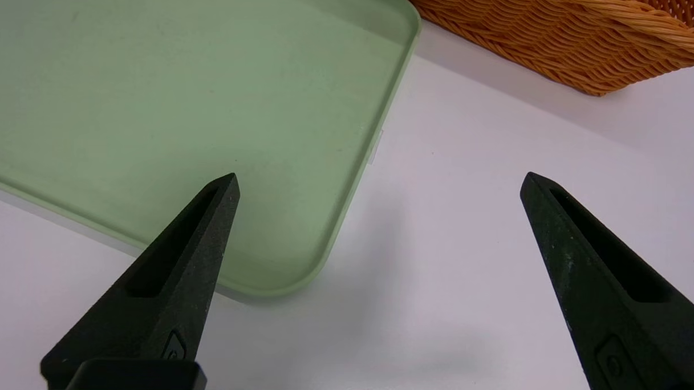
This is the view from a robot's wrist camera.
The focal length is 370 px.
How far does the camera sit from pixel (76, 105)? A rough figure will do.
22 cm
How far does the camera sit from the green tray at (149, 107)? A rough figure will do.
23 cm
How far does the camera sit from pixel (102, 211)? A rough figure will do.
20 cm
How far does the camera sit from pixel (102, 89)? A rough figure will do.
23 cm
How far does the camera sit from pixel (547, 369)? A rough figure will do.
21 cm
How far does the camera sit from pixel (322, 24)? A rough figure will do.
30 cm
